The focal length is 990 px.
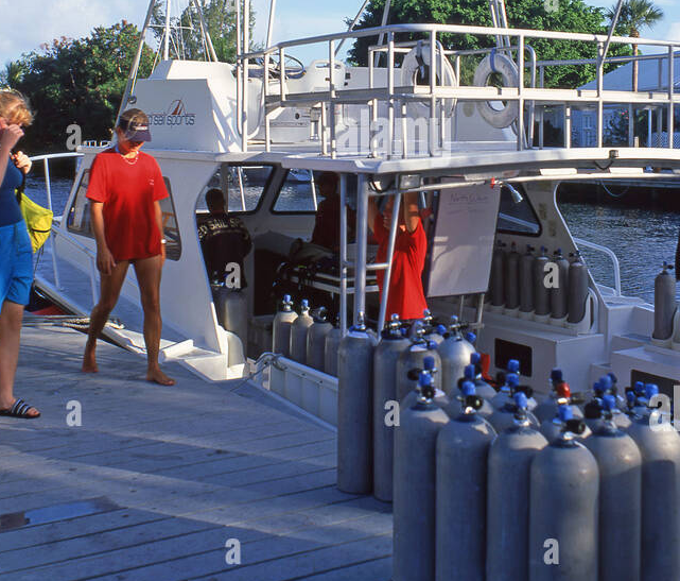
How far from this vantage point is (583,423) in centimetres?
315

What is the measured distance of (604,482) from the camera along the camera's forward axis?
10.0 feet

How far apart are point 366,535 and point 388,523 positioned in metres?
0.16

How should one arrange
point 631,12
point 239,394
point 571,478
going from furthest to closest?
point 631,12
point 239,394
point 571,478

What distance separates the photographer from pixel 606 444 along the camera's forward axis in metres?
3.08

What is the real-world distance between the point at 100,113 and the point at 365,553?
40985mm

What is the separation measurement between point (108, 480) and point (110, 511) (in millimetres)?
410

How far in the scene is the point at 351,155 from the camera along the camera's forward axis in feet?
25.8

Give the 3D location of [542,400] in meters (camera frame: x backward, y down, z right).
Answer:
(-3.77, 0.41, 0.77)

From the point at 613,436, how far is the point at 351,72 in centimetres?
776

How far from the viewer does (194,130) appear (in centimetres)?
897

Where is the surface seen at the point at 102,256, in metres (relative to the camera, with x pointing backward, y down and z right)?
(-6.92, -0.24, -1.63)

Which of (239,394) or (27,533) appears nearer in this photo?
(27,533)

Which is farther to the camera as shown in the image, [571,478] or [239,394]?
[239,394]

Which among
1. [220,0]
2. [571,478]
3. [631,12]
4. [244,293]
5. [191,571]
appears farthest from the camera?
[631,12]

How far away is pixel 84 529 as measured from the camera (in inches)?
170

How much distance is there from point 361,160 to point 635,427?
4147 millimetres

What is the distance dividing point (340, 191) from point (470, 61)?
3176cm

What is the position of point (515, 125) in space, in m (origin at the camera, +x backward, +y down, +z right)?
(-8.27, -1.40, 1.49)

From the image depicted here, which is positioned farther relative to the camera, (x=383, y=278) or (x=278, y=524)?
(x=383, y=278)

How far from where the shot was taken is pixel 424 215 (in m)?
8.67

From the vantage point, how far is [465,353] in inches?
183

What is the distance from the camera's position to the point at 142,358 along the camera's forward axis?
7695 mm
